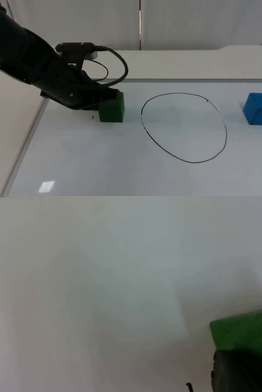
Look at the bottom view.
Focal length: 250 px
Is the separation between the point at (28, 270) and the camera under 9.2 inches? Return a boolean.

True

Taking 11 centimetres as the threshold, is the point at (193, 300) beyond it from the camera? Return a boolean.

True

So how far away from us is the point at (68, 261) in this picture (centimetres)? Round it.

15 centimetres

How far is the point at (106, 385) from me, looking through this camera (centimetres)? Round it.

14 centimetres

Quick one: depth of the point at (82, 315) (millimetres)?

147 millimetres

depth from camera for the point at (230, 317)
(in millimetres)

158 millimetres

